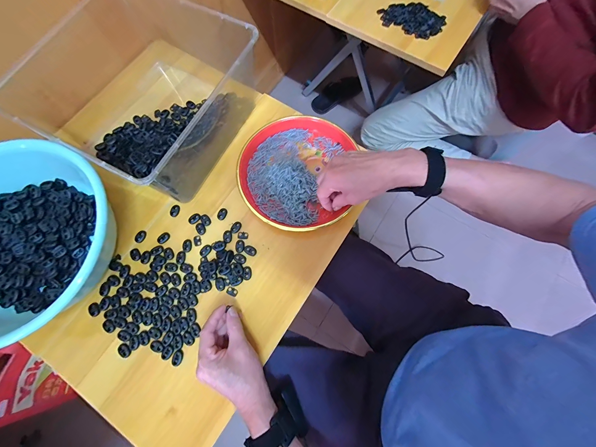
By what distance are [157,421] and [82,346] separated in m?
0.186

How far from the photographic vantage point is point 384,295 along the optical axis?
0.452 metres

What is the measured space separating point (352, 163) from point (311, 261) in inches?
6.78

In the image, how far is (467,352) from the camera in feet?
1.035

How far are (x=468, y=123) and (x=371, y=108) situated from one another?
372 millimetres

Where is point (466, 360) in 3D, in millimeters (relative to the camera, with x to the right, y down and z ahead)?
(192, 156, 299)

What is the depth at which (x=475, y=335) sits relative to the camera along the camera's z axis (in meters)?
0.350

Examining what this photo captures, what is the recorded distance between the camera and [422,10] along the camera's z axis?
57.6 centimetres

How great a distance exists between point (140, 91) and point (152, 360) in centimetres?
50.4

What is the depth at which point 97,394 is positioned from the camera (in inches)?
14.67

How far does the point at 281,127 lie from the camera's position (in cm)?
50.2

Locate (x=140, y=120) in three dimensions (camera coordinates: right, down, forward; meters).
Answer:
(-0.303, -0.199, 0.507)

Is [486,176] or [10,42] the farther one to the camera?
[10,42]

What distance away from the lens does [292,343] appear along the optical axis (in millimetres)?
455

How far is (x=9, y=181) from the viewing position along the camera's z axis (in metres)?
0.427

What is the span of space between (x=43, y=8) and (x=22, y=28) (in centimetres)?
4.3

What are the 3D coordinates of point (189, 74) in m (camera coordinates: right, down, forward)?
(-0.223, -0.304, 0.540)

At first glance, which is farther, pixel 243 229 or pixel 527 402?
pixel 243 229

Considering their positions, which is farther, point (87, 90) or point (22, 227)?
point (87, 90)

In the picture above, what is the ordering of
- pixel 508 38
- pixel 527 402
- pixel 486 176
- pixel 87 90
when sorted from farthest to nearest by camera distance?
pixel 508 38 → pixel 87 90 → pixel 486 176 → pixel 527 402

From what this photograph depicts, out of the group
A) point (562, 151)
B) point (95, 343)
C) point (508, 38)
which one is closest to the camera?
point (95, 343)

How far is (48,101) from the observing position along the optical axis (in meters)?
0.451

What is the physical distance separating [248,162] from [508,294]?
39.79 inches
